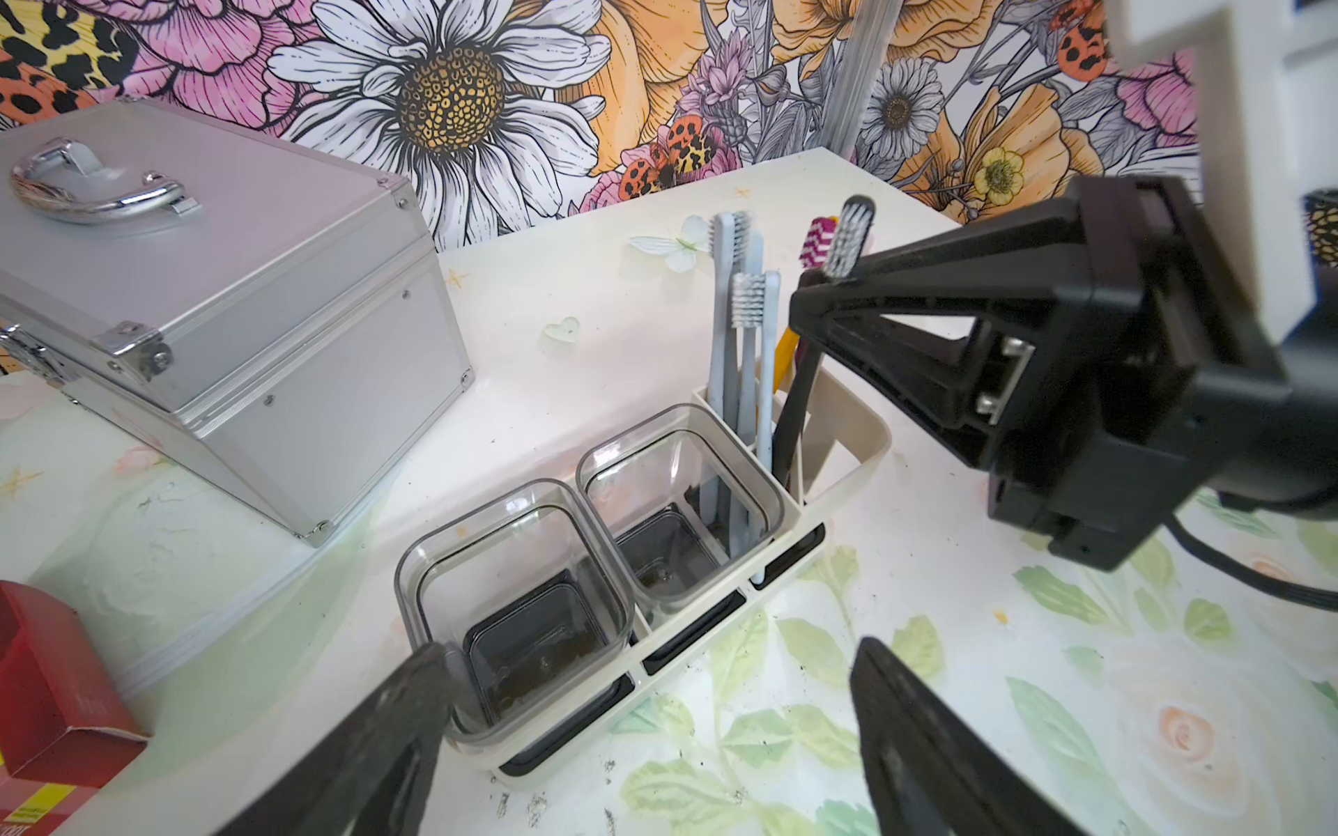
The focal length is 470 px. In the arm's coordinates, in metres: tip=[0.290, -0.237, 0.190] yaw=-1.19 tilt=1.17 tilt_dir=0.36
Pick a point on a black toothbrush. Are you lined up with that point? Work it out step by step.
Black toothbrush: pixel (857, 213)
Where the gripper would land, going straight down: (640, 765)
Error right in the picture ≈ 0.063 m
Error up in the picture ≈ 0.117 m
Picture right, in the arm's axes = (cos(yaw), sin(yaw)) = (cos(-1.19), sin(-1.19)) = (0.372, -0.928)
Picture up, in the arm's axes = (-sin(yaw), cos(yaw)) = (0.928, 0.372)
Move = error right * picture right + error up * picture up = 0.063 * (0.372, -0.928) + 0.117 * (0.928, 0.372) = (0.132, -0.015) m
Goal = tip + move = (0.290, -0.237) + (0.132, -0.015) = (0.422, -0.252) m
Distance to move = sqrt(0.132^2 + (-0.015)^2) = 0.133 m
Lined up (within 0.02 m)? 0.133 >= 0.02, so no
